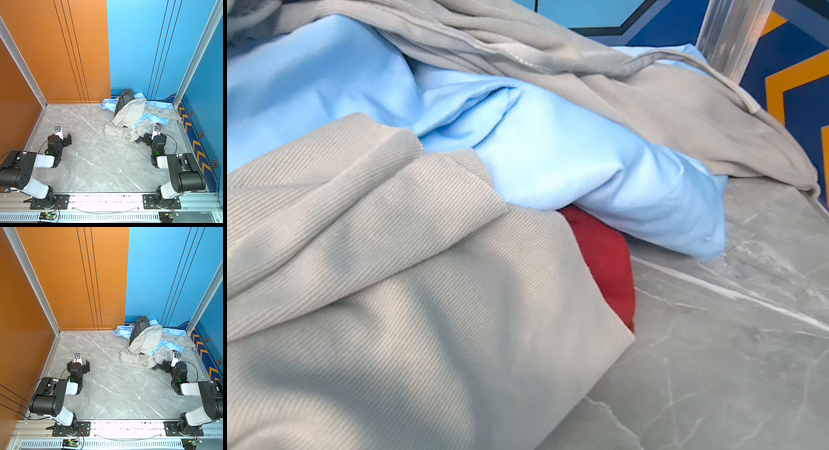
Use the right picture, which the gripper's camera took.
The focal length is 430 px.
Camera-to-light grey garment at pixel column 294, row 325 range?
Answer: Approx. 9.9 cm
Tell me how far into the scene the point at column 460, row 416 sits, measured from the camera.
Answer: Approx. 11.5 cm
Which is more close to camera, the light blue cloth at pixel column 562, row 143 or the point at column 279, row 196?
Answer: The point at column 279, row 196
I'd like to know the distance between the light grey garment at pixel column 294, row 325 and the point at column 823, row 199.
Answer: Approx. 41.7 cm
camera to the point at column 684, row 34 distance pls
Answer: Approx. 47.9 cm
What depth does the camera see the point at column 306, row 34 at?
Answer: Approx. 15.5 cm
